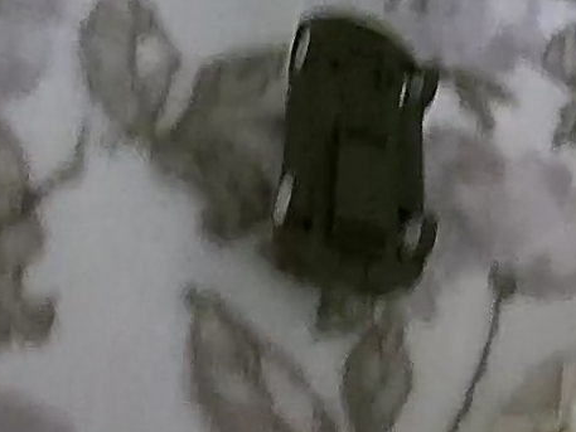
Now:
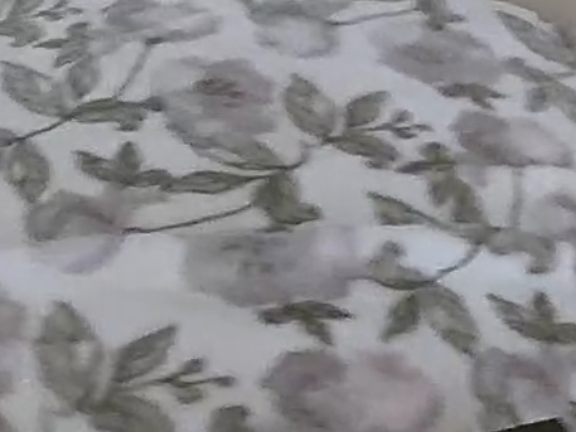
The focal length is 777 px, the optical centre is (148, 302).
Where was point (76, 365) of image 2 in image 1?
[137, 72]
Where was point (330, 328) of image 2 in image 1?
[490, 109]
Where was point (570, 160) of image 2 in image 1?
out of view
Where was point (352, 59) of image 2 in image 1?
out of view
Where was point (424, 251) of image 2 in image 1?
out of view
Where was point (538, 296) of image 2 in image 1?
out of view
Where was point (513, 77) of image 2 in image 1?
out of view
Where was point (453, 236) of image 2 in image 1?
out of view
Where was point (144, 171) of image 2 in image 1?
out of view
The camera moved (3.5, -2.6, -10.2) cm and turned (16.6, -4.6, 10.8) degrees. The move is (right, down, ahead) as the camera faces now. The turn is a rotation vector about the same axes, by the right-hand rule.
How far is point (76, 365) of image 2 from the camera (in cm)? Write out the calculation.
Match in image 1: (137, 72)
Lens distortion: too large to triangulate
Depth by eye ≈ 30.0 cm
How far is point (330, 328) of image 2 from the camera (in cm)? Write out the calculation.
Match in image 1: (490, 109)
Lens distortion: too large to triangulate
Depth by eye ≈ 30.7 cm
